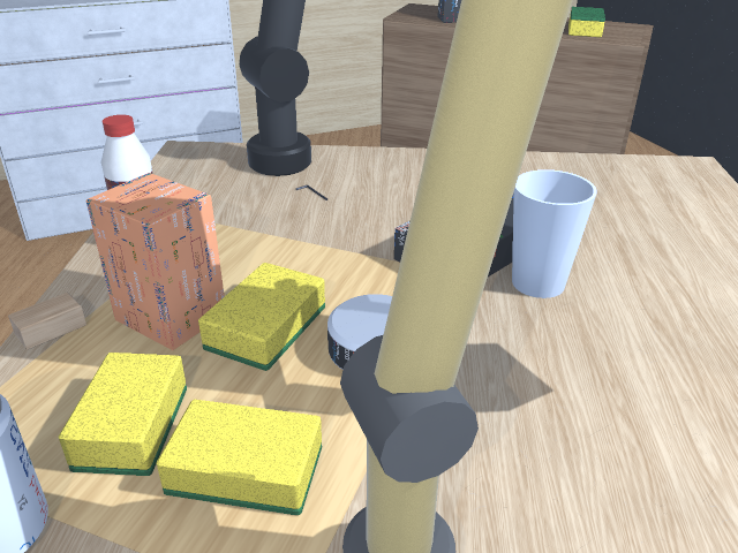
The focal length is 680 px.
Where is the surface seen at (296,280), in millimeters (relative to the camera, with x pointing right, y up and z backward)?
(-68, -4, -644)

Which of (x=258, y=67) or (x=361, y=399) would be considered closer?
(x=361, y=399)

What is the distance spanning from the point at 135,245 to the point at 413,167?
47.9 centimetres

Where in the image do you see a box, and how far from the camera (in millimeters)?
(158,256), 557 millimeters

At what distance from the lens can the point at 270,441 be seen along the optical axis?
1.559 ft

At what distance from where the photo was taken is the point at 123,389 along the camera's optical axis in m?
0.51

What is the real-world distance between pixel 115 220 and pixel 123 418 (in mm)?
170

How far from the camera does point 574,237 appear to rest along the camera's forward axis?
0.64 metres

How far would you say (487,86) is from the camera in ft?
0.82

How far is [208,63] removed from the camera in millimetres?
2369

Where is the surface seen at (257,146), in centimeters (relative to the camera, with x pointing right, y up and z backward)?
(-15.0, 17.5, -91.5)

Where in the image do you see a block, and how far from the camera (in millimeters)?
(47, 320), 609 millimeters

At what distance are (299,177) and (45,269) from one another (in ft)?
5.58

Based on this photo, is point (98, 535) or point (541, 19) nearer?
point (541, 19)

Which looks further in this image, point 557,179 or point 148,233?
point 557,179

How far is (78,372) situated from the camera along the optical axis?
1.915 ft

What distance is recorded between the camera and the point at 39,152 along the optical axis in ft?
7.54

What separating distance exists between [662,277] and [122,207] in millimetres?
541

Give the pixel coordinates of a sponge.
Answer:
[263,316]

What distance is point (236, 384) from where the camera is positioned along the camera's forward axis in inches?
22.56
